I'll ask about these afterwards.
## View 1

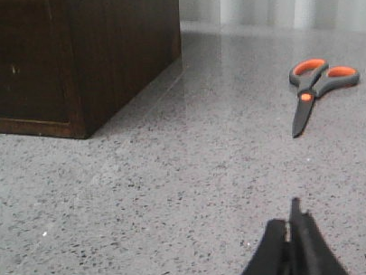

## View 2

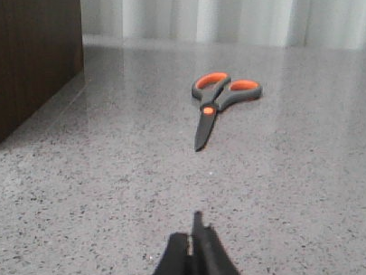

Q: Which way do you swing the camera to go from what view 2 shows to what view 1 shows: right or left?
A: left
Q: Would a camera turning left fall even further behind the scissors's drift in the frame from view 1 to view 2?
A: no
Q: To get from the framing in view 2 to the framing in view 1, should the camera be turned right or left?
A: left
